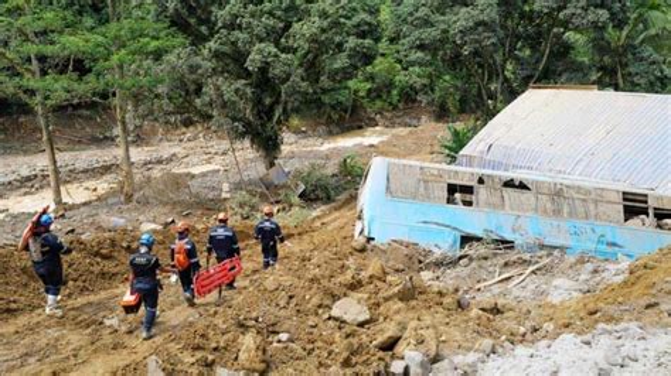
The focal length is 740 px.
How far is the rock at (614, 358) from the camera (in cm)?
790.2
